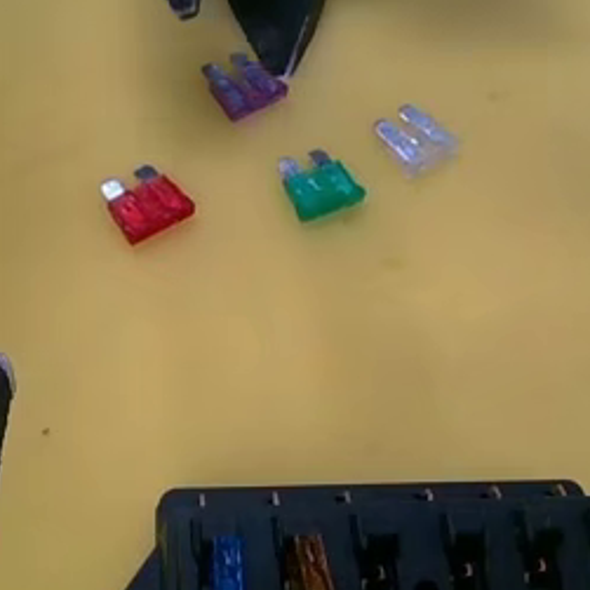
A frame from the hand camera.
Query: Which side of the red fuse at 156,205 is the green fuse at 323,189 on in the image, left or right?
Result: right
Query: In the frame, is the red fuse at 156,205 to the right or to the left of the purple fuse at 255,88?
Result: left
Query: Picture-wise, is the purple fuse at 255,88 up or down from the green fuse at 323,189?
Result: up
Query: Is a finger opening of 2 inches wide enough for the purple fuse at 255,88? Reply YES or NO.
Result: YES
